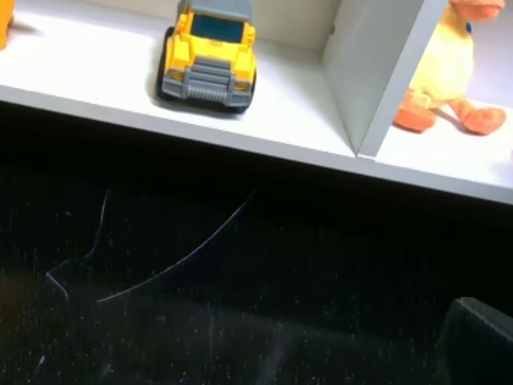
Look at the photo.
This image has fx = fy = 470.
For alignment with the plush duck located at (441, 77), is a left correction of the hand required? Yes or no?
no

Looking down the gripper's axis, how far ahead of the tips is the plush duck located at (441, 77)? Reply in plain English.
Along the gripper's pointing direction, the plush duck located at (441, 77) lies ahead of the fingertips by 29.2 cm.

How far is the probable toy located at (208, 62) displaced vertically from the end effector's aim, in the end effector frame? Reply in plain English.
The TCP, moving up or down in the tool frame to center on the probable toy located at (208, 62), needs to go 1.3 cm up.

